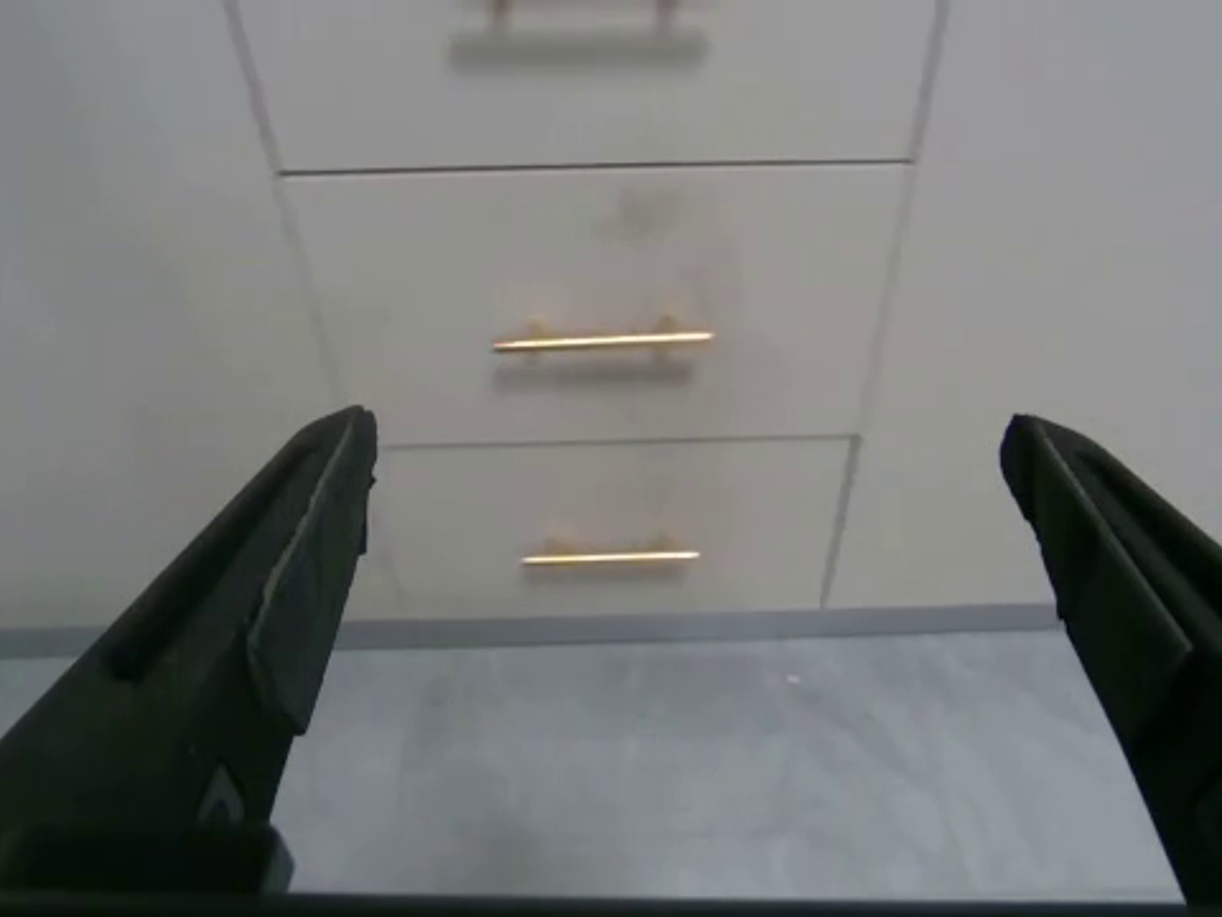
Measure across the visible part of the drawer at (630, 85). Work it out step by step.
Physical span: about 39.8 cm
Opposite edges: (260, 85), (917, 85)
Span in pixels = 917 - 260 = 657 px
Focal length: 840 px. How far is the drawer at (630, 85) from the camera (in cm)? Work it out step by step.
Distance from the camera = focal length * physical span / span in pixels = 840 * 39.8 / 657 = 50.9 cm
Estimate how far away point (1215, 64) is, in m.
0.515
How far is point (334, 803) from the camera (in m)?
0.773
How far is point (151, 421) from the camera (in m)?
0.663
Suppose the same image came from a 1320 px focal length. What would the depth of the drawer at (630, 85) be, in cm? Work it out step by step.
Distance from the camera = focal length * physical span / span in pixels = 1320 * 39.8 / 657 = 80.0 cm
